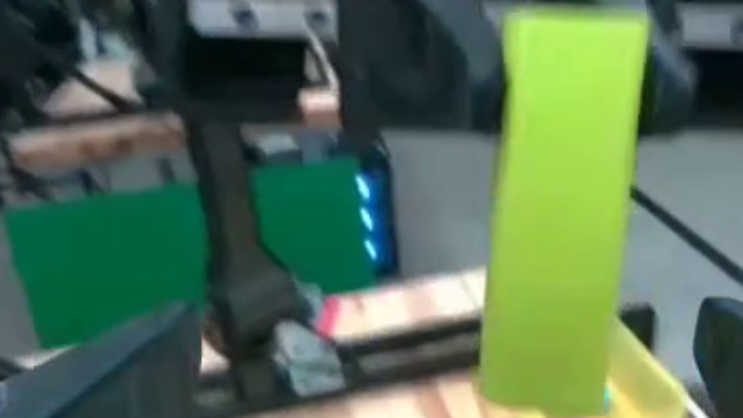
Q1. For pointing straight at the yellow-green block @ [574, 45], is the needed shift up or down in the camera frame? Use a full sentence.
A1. In the camera picture, the vertical way to aim at the yellow-green block is up.

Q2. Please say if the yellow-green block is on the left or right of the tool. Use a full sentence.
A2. In this image, the yellow-green block sits on the gripper's right.

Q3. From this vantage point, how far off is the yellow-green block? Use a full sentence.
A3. The depth of the yellow-green block is 11.5 centimetres.

